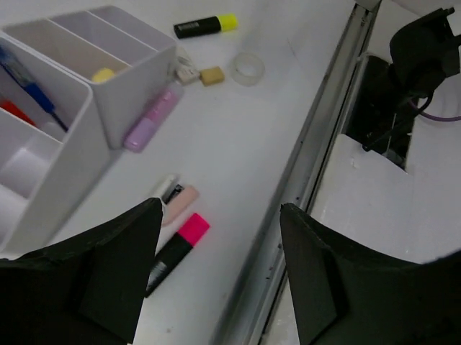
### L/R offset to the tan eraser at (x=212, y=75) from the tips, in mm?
My estimate is 24 mm to the left.

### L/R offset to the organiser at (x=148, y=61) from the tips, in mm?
My estimate is 83 mm to the left.

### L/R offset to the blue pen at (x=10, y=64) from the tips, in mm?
My estimate is 184 mm to the left.

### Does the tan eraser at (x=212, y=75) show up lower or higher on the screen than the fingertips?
In the image, the tan eraser at (x=212, y=75) appears higher than the fingertips.

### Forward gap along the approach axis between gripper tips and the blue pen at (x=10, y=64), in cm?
I'd say 14.3 cm.

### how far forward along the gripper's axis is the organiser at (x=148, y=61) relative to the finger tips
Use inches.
Roughly 7.8 in.

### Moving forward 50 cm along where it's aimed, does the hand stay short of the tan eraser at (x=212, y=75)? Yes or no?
No

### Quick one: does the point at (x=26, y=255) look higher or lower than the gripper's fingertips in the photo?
The point at (x=26, y=255) is lower in the photo.

